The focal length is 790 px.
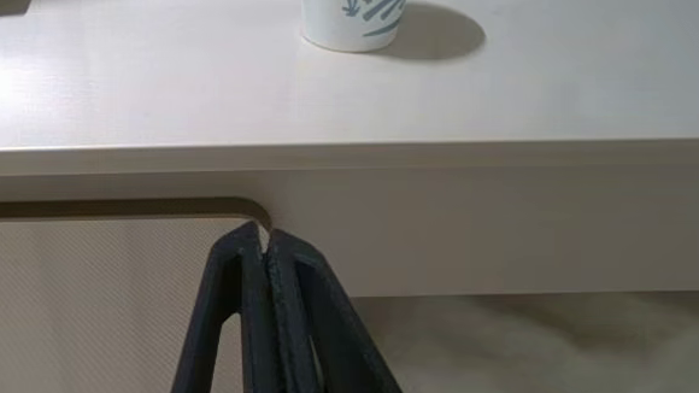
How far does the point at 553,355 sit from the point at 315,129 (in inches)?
16.66

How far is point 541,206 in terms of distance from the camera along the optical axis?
1.336 ft

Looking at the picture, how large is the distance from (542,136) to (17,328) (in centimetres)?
27.7

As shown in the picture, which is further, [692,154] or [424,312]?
[424,312]

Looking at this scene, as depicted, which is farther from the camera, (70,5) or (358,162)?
(70,5)

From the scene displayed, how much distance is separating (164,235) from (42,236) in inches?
2.31

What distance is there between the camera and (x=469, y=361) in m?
0.69

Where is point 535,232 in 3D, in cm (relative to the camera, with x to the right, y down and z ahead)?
(9.0, 1.9, 41.8)

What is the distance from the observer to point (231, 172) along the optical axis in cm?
36.6

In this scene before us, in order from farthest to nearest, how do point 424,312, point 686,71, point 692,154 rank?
point 424,312 → point 686,71 → point 692,154

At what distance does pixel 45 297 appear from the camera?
0.38 metres

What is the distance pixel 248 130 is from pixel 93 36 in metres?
0.13

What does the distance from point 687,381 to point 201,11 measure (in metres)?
0.51

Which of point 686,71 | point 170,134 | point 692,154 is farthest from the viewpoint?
point 686,71

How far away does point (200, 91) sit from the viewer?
15.34 inches

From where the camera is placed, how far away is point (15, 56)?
40.4 centimetres

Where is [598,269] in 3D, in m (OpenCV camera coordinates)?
(0.128, 0.040, 0.443)

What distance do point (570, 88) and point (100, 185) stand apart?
0.770 ft

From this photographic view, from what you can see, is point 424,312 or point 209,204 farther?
point 424,312

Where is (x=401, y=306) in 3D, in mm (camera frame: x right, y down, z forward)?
(43, 96, 700)

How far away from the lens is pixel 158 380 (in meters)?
0.43

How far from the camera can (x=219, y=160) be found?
1.172 ft

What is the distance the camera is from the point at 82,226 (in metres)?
0.36
